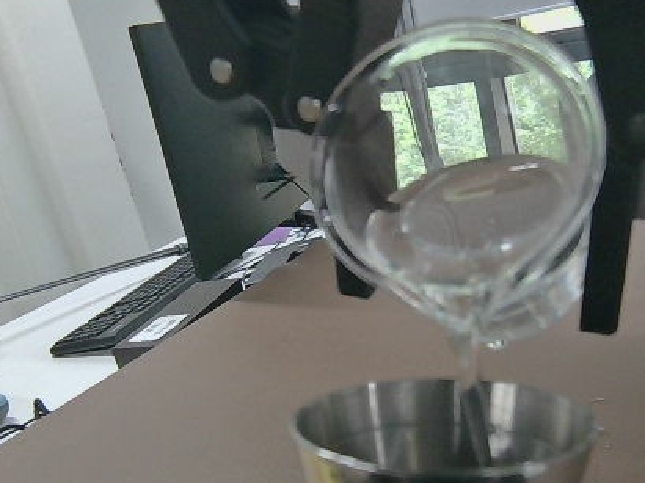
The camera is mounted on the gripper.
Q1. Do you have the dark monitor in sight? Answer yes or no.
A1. yes

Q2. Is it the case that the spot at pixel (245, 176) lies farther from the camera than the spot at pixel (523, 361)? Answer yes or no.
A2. yes

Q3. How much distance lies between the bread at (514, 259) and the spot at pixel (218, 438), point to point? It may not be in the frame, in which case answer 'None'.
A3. None

